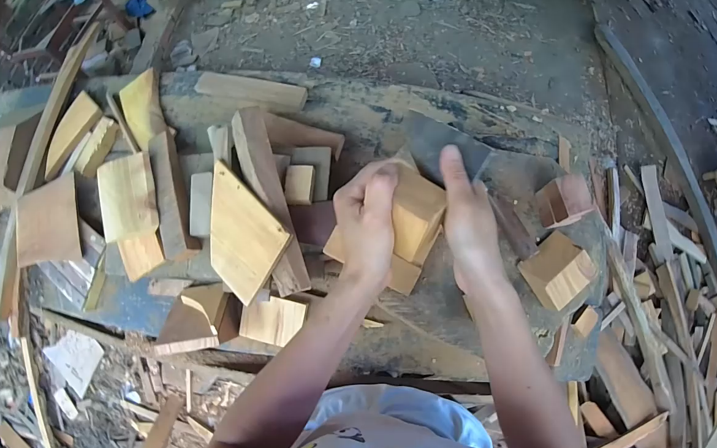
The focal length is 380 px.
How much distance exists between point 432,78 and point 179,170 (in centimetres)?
118.8

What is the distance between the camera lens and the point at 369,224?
311mm

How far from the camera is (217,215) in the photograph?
23.16 inches

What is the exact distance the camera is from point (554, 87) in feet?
5.013

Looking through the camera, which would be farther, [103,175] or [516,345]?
[103,175]

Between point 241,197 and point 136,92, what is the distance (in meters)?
0.541

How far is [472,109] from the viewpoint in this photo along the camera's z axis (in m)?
0.812

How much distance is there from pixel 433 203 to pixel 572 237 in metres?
0.390

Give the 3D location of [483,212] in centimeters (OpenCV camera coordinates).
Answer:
(10.6, -1.1, 31.0)

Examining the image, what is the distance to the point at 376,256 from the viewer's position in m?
0.321

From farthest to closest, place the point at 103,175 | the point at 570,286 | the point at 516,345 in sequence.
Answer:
the point at 103,175
the point at 570,286
the point at 516,345

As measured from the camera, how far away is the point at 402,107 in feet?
2.679

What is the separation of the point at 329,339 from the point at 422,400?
0.617 ft

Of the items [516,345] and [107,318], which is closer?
[516,345]

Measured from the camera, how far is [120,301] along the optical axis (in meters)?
0.735

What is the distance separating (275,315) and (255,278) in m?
0.168

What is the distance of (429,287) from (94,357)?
1423 mm

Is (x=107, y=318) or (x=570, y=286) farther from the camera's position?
(x=107, y=318)

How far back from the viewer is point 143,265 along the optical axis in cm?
61.7

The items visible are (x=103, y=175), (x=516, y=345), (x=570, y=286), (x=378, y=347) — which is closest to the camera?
(x=516, y=345)

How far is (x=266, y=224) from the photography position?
55.1cm

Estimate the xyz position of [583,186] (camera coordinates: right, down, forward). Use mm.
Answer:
(339, -65, 499)

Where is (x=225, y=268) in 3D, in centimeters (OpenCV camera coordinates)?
(-21.4, 6.8, 57.6)
